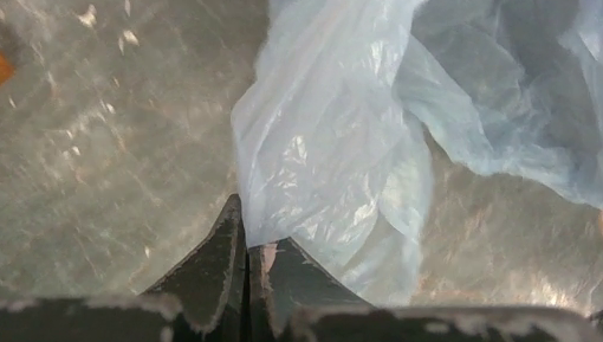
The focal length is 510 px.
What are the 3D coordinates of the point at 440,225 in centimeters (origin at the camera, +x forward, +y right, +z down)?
(36.2, 9.4, 3.6)

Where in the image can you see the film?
[409,70]

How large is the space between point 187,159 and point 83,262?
0.287ft

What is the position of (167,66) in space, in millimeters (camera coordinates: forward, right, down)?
(289, -79, -61)

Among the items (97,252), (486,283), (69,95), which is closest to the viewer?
(69,95)

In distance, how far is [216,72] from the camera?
11.72 inches

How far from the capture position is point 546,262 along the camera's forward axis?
39.3 centimetres

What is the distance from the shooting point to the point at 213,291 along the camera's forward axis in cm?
8.1

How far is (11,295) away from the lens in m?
0.290

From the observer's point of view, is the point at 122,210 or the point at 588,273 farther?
the point at 588,273

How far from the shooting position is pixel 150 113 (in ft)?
0.957

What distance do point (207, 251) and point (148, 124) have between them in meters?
0.210

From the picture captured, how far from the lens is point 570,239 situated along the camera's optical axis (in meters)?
0.395

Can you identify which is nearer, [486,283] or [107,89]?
[107,89]

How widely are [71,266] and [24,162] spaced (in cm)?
6.8

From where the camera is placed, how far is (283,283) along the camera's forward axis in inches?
3.36

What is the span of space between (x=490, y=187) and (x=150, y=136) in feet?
0.761

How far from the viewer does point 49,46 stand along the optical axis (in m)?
0.269
